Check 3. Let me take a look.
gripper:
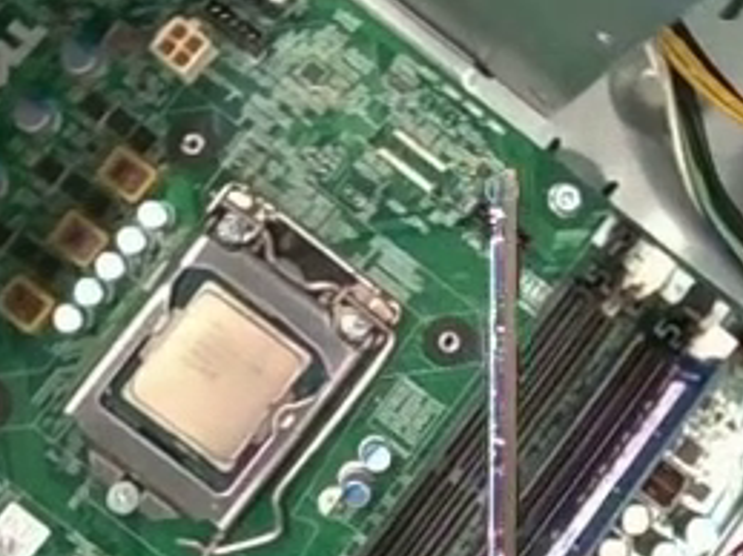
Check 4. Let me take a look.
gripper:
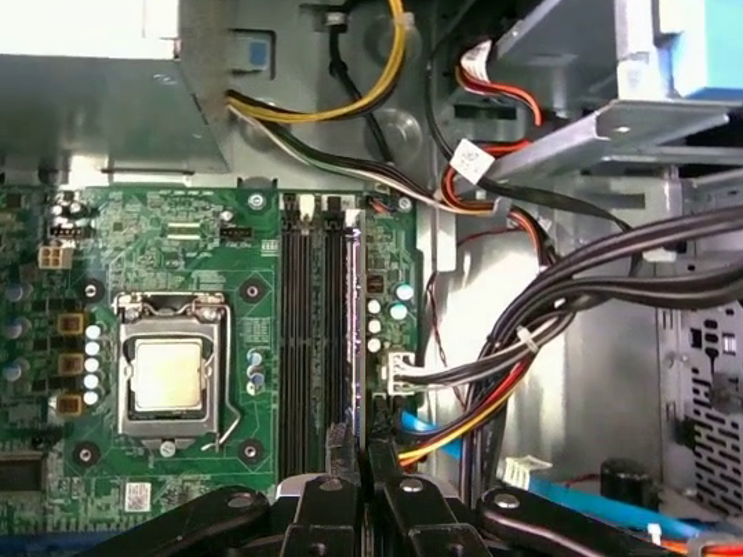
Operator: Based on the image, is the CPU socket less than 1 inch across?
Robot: no
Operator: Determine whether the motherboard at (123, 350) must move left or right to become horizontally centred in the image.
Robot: right
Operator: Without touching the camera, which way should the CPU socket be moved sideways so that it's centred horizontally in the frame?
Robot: right
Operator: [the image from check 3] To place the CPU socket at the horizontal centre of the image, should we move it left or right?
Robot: right
